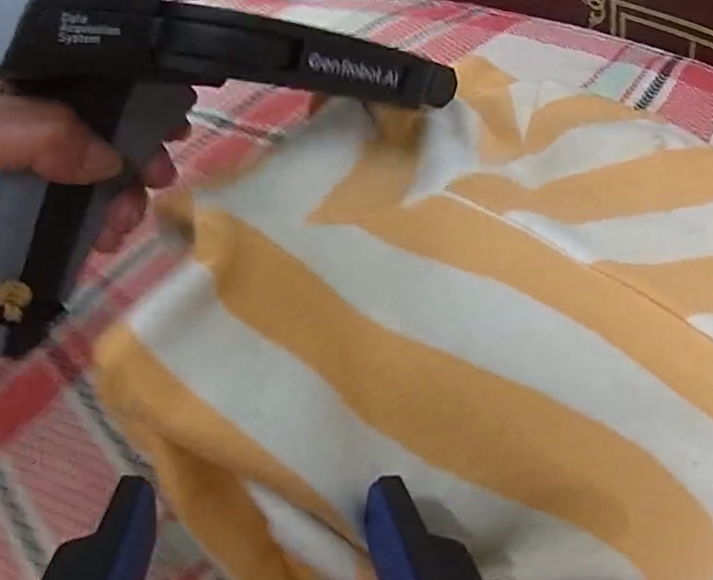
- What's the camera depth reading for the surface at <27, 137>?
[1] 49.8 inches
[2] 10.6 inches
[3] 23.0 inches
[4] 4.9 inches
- [4] 4.9 inches
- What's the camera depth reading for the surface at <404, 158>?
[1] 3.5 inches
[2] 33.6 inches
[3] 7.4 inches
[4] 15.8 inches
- [3] 7.4 inches
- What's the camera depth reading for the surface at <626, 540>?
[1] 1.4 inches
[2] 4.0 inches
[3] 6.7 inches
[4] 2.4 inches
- [2] 4.0 inches
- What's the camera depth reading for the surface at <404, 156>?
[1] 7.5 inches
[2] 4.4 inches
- [1] 7.5 inches
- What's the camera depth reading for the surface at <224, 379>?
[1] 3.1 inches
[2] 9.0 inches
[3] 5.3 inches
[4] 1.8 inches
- [3] 5.3 inches
